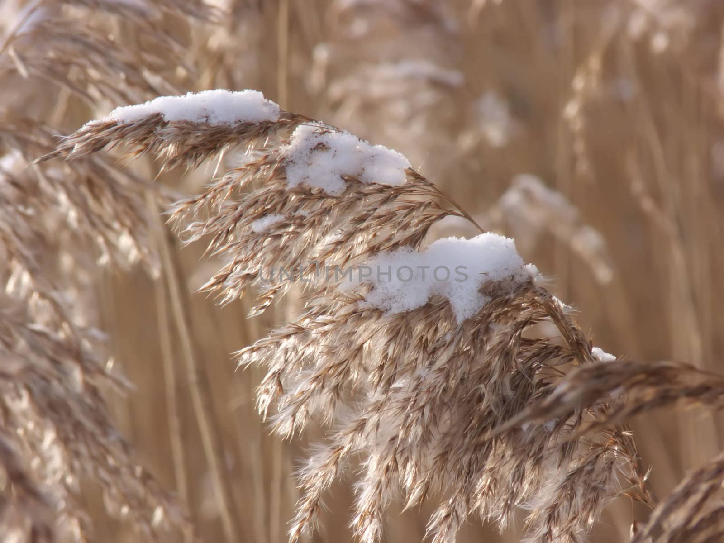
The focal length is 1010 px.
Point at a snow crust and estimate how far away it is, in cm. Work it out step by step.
Location: (445, 273)
Edges: (350, 283), (534, 266)
Span in the image = √((534 - 350)² + (283 - 266)²) = 185 px
Physical span ≈ 7.0 cm
Distance from the camera = focal length × physical span / span in the image = 1010 × 7.0 / 185 = 38.2 cm
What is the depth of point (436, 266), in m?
0.39
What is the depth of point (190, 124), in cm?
37.2
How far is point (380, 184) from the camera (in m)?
0.39
